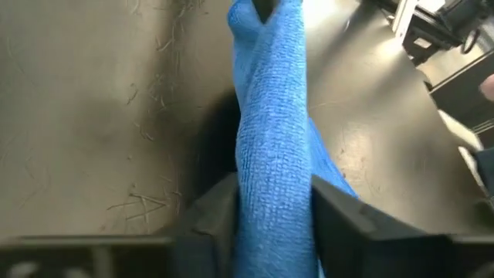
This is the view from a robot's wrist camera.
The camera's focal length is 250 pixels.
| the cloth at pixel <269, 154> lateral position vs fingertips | 3 mm to the left. |
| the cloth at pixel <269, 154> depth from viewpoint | 87 mm. |
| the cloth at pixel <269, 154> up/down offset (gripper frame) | 21 mm up. |
